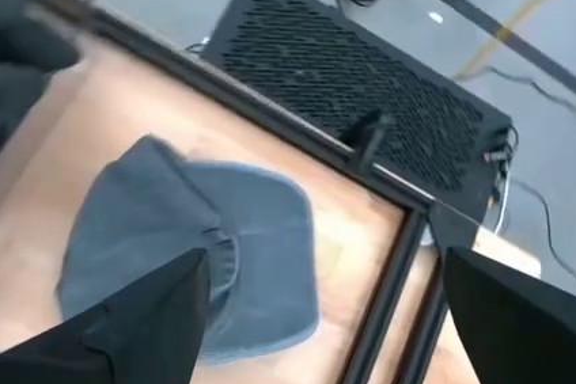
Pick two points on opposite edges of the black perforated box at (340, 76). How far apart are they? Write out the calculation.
Real size: about 60.4 cm
Edge pixels: (227, 8), (495, 171)
Apparent size = sqrt((495 - 227)^2 + (171 - 8)^2) = 314 px
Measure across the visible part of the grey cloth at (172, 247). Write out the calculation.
Real size: about 22.0 cm
Edge pixels: (78, 219), (316, 290)
Apparent size = sqrt((316 - 78)^2 + (290 - 219)^2) = 248 px
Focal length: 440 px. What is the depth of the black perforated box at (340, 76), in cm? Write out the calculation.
Distance = focal length * real size / apparent size = 440 * 60.4 / 314 = 84.6 cm
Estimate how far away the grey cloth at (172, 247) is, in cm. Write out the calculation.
Distance = focal length * real size / apparent size = 440 * 22.0 / 248 = 39.0 cm
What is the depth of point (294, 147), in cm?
45.1
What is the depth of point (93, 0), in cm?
40.7
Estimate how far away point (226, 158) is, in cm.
43.1
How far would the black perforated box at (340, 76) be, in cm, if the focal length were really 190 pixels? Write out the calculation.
Distance = focal length * real size / apparent size = 190 * 60.4 / 314 = 36.5 cm
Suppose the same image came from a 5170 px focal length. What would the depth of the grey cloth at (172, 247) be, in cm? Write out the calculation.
Distance = focal length * real size / apparent size = 5170 * 22.0 / 248 = 458.6 cm
